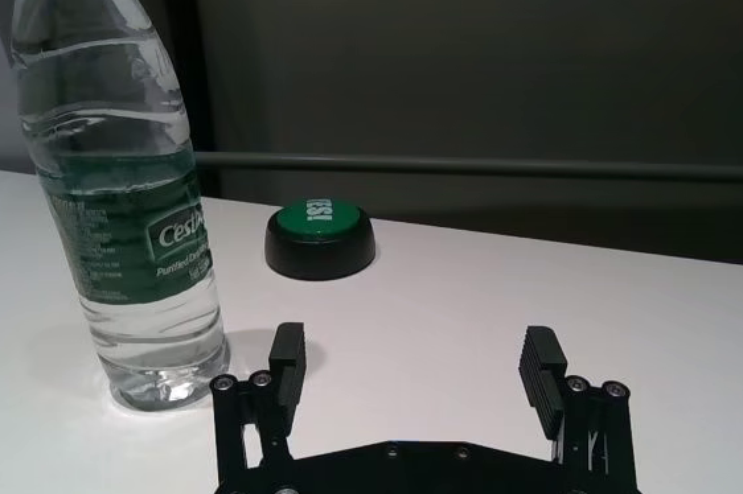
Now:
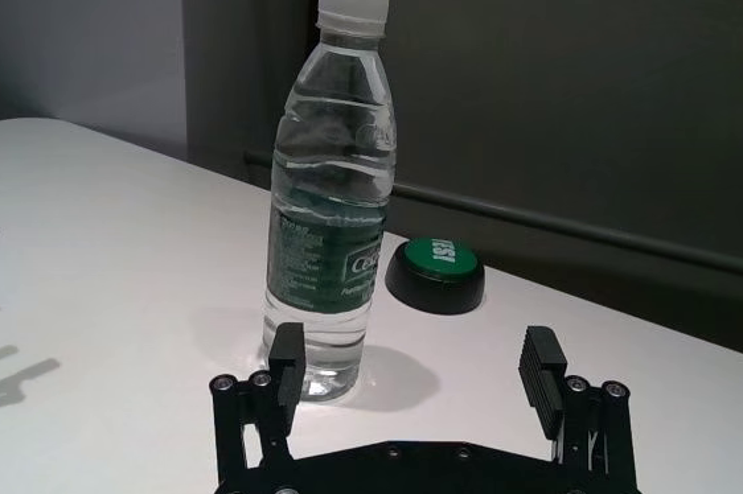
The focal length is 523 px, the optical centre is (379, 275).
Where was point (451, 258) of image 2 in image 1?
[327, 216]
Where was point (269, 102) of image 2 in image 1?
hidden
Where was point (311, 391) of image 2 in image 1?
[172, 397]
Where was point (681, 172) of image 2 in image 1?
[580, 91]
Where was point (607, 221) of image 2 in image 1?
[519, 156]
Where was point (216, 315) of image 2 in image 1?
[61, 333]
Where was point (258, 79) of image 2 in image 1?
hidden
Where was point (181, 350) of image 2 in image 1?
[13, 383]
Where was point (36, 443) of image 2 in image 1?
out of view
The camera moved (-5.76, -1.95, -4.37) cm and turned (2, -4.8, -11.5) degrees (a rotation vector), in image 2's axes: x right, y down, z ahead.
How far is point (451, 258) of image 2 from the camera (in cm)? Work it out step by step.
Match in image 1: (327, 216)
Lens distortion: small
With the camera's turn undone = (327, 216) rotated by (-2, 4.8, 11.5) degrees = (382, 230)
Shift in x = 382 - 451 = -69 px
Pixels from centre = 382 - 379 = 3 px
Depth = (focal length * move right - pixels from centre * move ahead) / shift = (523 * (-5.76) - 3 * (-4.37)) / (-69) = (-3012.48 - (-13.11)) / (-69) = -2999.37 / (-69) = 43.5 cm
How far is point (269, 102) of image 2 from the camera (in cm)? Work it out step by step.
Match in image 1: hidden, so can't triangulate
Estimated depth ≈ 88.8 cm
